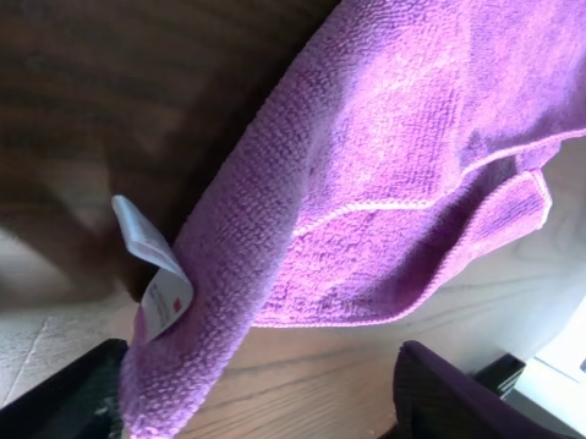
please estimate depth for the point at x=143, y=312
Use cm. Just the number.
9.4
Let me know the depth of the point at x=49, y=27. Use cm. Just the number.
6.9
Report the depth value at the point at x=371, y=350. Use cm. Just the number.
23.3
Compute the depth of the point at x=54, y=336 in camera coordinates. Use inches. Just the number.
3.8
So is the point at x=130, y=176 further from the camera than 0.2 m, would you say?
no
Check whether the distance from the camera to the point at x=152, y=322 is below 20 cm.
yes
